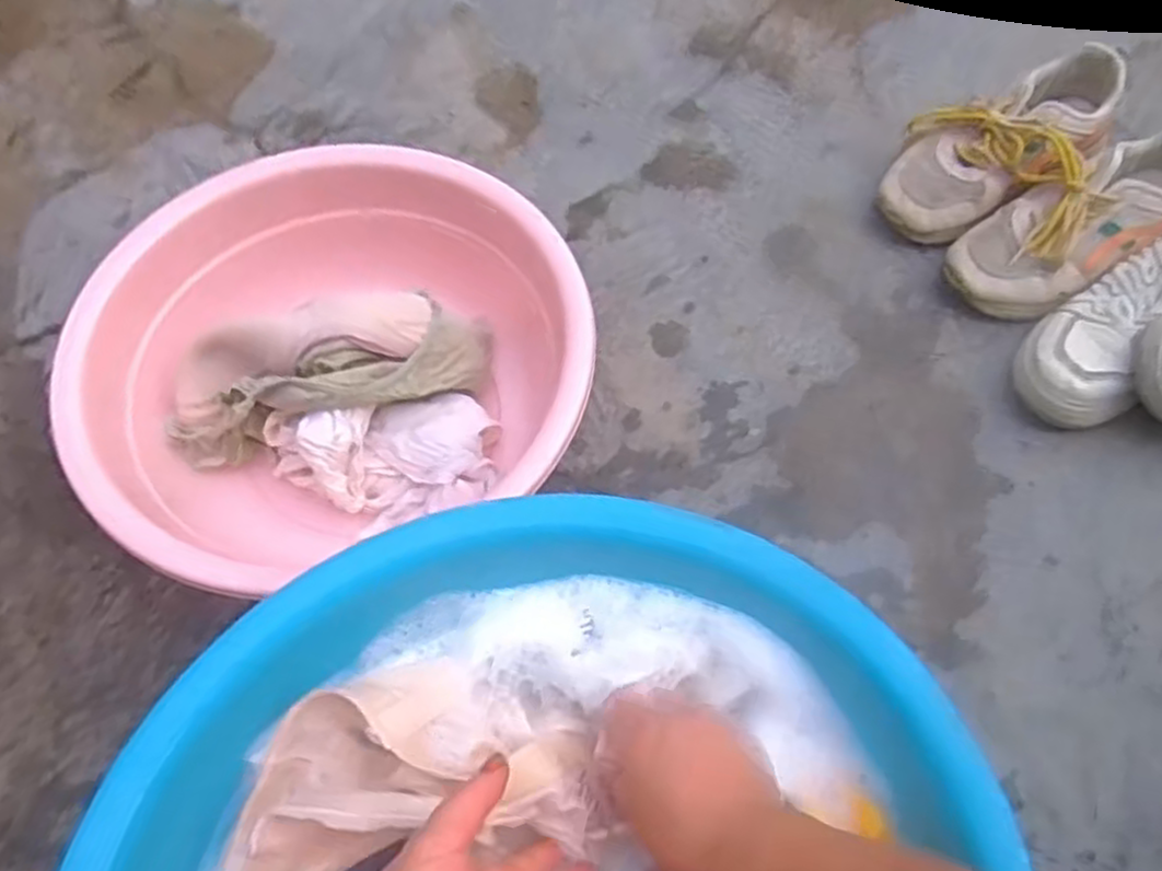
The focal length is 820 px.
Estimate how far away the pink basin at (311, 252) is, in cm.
62.5
